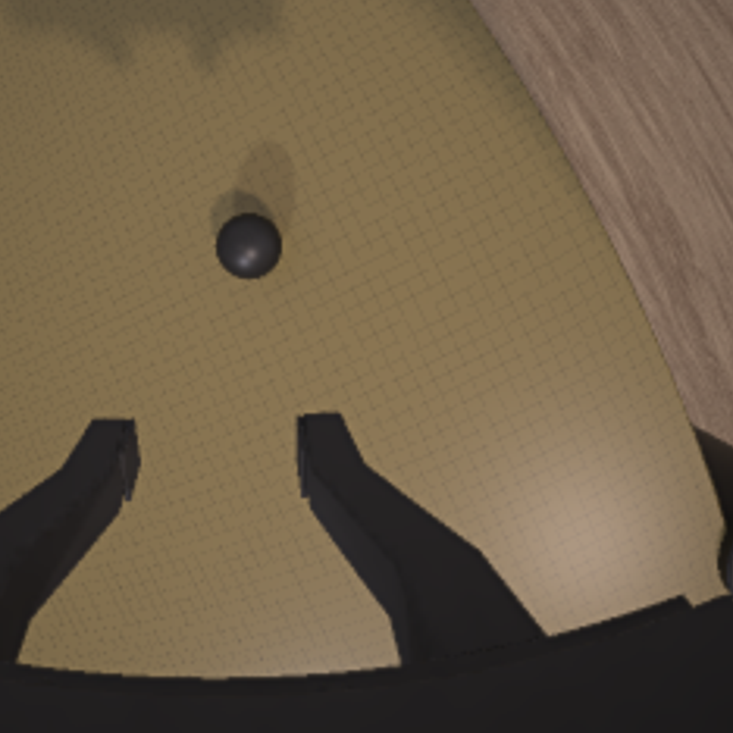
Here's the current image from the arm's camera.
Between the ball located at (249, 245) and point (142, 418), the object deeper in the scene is point (142, 418).
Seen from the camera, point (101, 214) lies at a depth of 415 mm.
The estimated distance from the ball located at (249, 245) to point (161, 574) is 260 mm.
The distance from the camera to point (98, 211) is 415 mm.
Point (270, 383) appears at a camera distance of 412 mm.
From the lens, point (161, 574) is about 441 mm away.
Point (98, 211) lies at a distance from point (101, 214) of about 4 mm.
